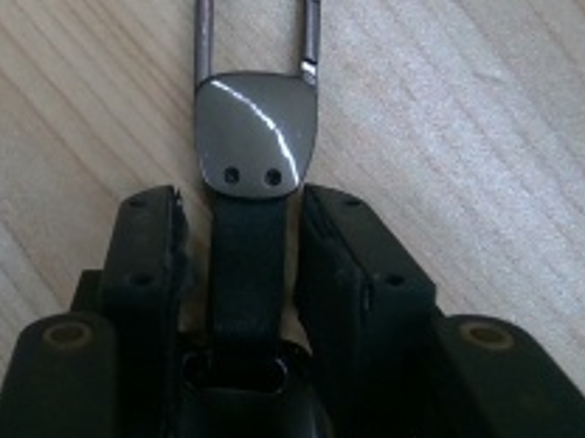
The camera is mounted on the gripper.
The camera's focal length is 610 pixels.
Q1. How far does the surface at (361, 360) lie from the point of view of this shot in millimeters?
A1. About 75 millimetres.

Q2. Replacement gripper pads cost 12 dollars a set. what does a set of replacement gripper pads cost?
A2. 12 dollars

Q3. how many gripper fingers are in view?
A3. There are two gripper fingers in view.

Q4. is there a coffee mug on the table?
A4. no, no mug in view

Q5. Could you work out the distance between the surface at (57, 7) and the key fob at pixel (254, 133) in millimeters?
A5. About 49 millimetres.

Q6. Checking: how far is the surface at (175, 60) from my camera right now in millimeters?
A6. About 107 millimetres.

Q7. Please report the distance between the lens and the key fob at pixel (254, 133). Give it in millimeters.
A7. About 86 millimetres.

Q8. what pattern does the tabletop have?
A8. wood grain

